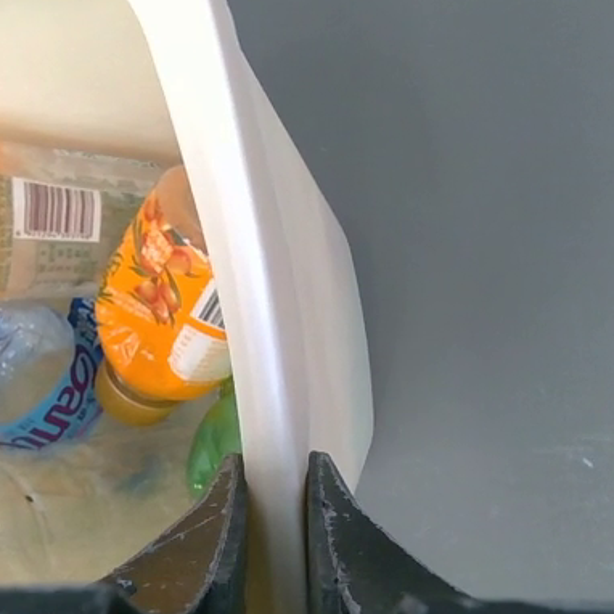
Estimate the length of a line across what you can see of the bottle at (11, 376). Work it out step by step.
Physical span ≈ 5.7 cm
Opposite edges: (9, 303), (13, 447)
Span in the image = sqrt((13 - 9)^2 + (447 - 303)^2) = 144 px
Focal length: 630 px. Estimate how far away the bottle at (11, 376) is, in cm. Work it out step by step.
Depth = focal length * physical span / span in the image = 630 * 5.7 / 144 = 24.9 cm
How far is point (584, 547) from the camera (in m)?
0.356
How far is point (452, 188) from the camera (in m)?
0.360
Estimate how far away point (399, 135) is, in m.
0.365
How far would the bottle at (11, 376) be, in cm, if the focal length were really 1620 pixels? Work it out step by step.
Depth = focal length * physical span / span in the image = 1620 * 5.7 / 144 = 64.1 cm
